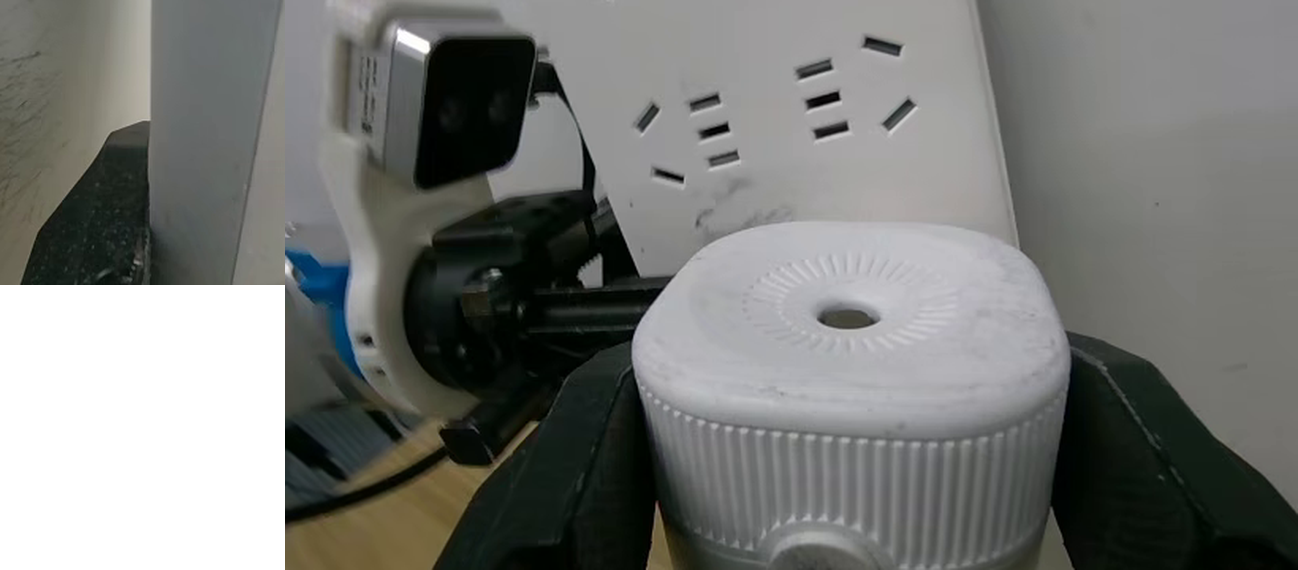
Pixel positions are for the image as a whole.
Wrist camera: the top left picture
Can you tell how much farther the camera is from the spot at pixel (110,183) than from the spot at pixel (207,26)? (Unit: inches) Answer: 1 inch
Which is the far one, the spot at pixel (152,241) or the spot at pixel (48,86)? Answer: the spot at pixel (48,86)
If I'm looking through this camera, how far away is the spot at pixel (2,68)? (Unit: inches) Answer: 3 inches
